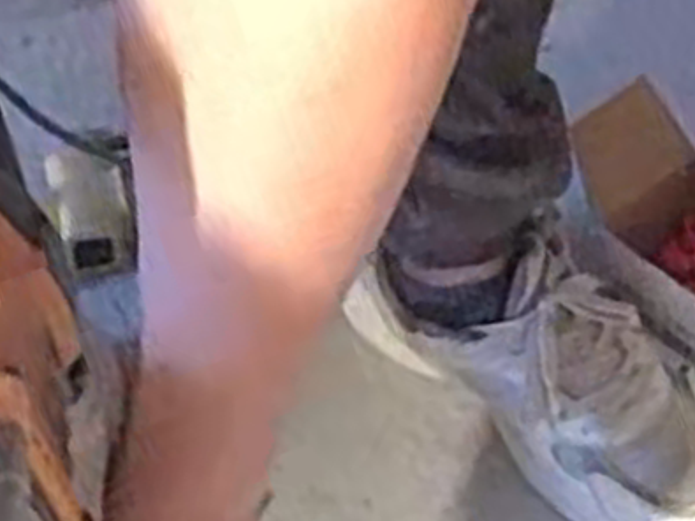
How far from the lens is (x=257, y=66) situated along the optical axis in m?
0.351

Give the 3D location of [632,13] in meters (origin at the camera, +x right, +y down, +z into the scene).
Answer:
(0.241, -0.209, 1.137)

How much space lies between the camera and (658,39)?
1.121m

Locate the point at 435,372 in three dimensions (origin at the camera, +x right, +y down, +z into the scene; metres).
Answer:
(0.053, 0.066, 0.807)

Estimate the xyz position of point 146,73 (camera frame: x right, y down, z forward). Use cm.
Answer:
(-5.3, -5.0, 37.3)

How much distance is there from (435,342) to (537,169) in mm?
115

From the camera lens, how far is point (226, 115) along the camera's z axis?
35.9 centimetres

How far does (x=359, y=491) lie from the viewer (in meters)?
0.771

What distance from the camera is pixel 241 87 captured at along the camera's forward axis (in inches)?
13.96

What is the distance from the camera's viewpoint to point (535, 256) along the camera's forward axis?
74.0 cm

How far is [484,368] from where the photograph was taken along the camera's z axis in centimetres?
74.2

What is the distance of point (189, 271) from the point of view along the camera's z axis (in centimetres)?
38.9

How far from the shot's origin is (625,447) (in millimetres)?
722

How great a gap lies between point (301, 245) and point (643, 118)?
536 millimetres
